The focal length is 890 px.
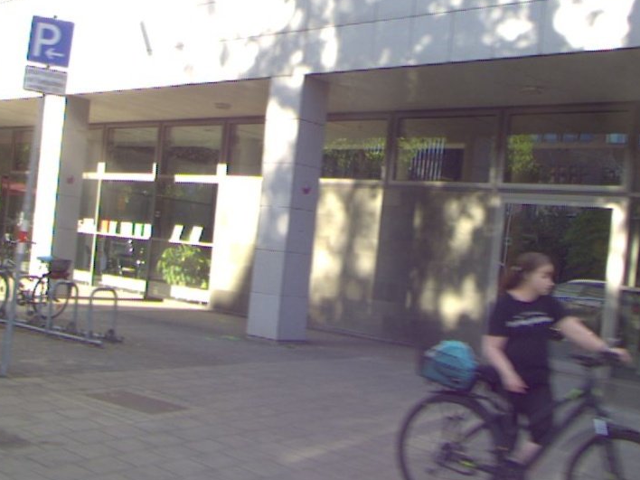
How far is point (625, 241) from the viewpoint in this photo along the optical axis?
12.0m

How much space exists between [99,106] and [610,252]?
31.5 feet

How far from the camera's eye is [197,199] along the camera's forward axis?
2849 centimetres

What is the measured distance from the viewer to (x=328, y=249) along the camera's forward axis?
15.3 m

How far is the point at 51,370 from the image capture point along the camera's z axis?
8.87 metres

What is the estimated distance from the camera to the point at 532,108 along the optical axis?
1297 cm

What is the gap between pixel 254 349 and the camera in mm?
12168

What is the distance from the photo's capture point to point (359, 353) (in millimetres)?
12858

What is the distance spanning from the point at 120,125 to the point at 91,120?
624 mm

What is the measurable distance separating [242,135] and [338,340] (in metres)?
6.28

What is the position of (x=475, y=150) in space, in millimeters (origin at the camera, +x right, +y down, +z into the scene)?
(2803, -1554, 16396)

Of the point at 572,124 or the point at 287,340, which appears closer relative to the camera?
the point at 287,340

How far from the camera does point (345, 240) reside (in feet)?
49.4

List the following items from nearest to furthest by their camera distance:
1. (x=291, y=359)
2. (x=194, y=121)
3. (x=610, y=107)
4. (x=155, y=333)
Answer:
(x=291, y=359)
(x=610, y=107)
(x=155, y=333)
(x=194, y=121)

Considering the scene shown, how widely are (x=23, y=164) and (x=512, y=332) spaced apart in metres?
24.6

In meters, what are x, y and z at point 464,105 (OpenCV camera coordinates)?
(2.10, -1.90, 13.28)

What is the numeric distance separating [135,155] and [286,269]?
54.5 ft

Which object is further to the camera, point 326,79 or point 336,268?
point 336,268

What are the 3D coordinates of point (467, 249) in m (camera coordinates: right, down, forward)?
(2.21, 0.14, 13.50)

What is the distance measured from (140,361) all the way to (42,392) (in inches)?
90.2

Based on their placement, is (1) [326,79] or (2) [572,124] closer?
(1) [326,79]

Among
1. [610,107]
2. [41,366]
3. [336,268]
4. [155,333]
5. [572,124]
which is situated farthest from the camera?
[336,268]

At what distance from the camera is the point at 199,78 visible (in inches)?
550
